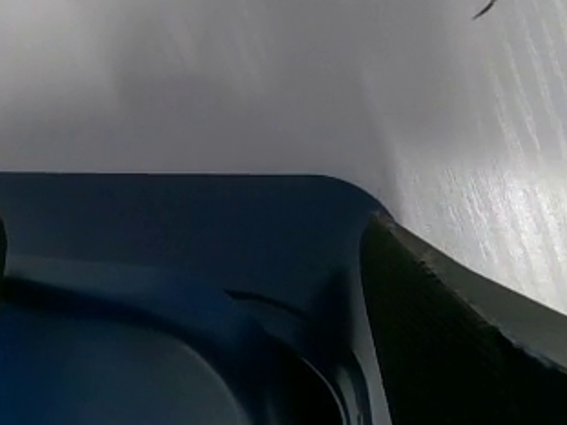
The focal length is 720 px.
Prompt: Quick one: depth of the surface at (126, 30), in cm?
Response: Depth: 17.8cm.

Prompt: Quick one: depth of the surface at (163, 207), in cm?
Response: Depth: 17.8cm.

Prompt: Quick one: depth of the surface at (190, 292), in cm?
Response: Depth: 12.8cm.

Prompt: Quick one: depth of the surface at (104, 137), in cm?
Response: Depth: 19.7cm.

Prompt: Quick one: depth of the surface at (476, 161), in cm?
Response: Depth: 17.0cm.

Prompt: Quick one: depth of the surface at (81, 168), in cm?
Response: Depth: 20.5cm.

